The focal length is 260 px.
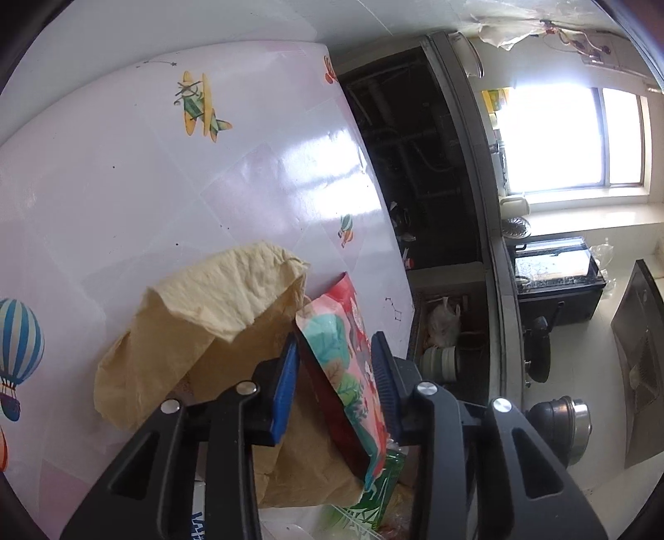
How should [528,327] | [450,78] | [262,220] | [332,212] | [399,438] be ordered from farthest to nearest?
[528,327] → [450,78] → [332,212] → [262,220] → [399,438]

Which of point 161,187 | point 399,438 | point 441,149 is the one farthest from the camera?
point 441,149

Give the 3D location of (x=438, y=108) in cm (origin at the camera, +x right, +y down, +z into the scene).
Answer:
(44.5, -71.5, 82.2)

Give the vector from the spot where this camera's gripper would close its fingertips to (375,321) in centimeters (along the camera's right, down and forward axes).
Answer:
(6.6, 2.9, 24.9)

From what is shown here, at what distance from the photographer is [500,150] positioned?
1148 mm

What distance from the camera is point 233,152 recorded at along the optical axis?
0.590 ft

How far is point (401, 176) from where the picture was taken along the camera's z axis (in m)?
1.283

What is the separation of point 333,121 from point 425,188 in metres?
1.106

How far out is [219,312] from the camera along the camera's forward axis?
8.8 centimetres

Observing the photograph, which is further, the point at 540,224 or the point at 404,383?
the point at 540,224

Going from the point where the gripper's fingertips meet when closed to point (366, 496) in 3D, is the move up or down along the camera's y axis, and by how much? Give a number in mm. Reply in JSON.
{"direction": "down", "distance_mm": 211}

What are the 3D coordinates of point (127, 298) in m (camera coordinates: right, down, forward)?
(-0.114, 0.010, 0.108)

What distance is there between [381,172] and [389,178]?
0.183ft

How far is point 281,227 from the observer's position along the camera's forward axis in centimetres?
22.7

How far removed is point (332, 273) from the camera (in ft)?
0.952

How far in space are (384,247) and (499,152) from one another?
1.342 m

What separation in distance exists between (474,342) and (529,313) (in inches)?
14.34

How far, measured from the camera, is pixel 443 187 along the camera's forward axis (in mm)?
1220

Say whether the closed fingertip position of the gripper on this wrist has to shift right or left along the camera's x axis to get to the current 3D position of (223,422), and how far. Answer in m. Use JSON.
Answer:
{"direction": "left", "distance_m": 0.031}

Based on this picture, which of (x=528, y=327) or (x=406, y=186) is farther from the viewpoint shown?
(x=406, y=186)

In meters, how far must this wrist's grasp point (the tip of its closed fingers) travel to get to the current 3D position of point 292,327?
0.026

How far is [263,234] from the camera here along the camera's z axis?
0.207 metres

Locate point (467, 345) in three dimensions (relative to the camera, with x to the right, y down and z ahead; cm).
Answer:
(75.7, 37.1, 125.9)

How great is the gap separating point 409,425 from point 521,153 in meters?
1.842

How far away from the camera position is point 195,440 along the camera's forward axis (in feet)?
0.201

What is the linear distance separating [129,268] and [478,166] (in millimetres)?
1114
